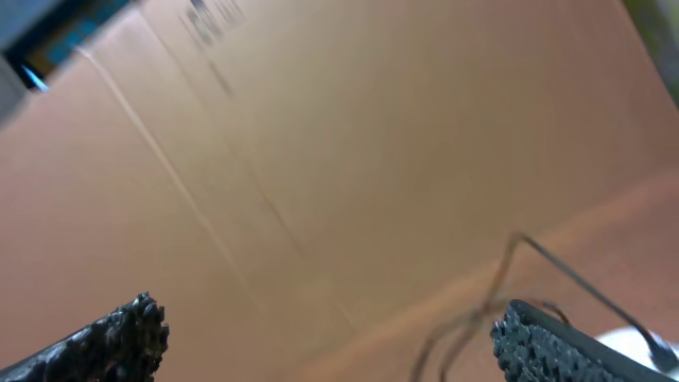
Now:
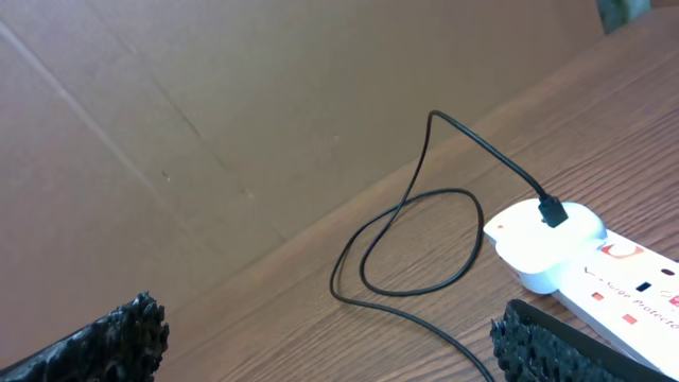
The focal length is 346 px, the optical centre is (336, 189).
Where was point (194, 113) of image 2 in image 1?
[284, 208]
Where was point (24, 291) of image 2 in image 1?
hidden
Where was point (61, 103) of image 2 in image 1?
[178, 195]
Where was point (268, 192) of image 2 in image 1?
[344, 284]
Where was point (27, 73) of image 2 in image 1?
[158, 171]
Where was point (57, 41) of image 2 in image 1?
[185, 147]
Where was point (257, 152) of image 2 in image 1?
[336, 245]
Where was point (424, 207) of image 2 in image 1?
hidden
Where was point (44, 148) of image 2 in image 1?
[158, 231]
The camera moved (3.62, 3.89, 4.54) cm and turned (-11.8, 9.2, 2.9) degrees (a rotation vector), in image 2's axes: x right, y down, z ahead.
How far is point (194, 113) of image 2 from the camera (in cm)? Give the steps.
In image 1: (284, 208)
Lens distortion: small
Without the rotation = (284, 208) rotated by (11.8, -9.2, -2.9) degrees = (224, 140)
Parallax in x = 224 - 194 = 30 px
Pixels from centre = 224 - 336 = -112 px
Depth = (focal length * move right - pixels from centre * move ahead) / parallax = (346 * 3.62 - (-112) * 4.54) / 30 = (1252.52 - (-508.48)) / 30 = 1761 / 30 = 58.7 cm
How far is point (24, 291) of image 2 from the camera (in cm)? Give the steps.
In image 1: hidden, so can't triangulate
Depth by eye ~ 67.4 cm
